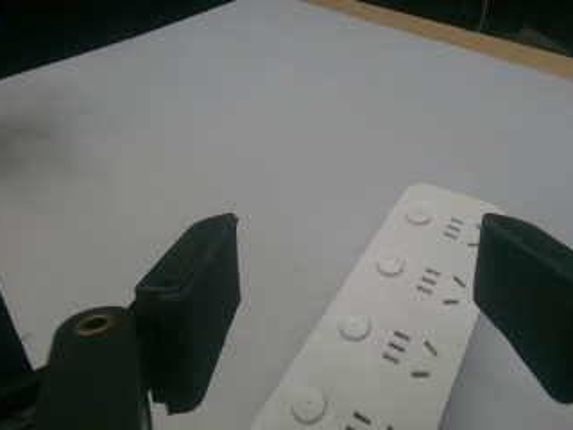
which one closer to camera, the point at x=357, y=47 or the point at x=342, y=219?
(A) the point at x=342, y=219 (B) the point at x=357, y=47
(A)

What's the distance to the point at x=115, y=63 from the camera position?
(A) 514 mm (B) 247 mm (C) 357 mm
(A)

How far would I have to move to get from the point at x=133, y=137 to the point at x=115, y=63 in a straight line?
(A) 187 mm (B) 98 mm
(A)

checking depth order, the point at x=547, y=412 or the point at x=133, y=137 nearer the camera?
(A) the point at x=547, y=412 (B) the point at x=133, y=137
(A)

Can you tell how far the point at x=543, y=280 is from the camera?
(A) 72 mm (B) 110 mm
(A)

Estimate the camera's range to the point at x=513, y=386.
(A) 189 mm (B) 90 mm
(A)

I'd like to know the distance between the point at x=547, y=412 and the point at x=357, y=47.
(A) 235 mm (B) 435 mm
(B)

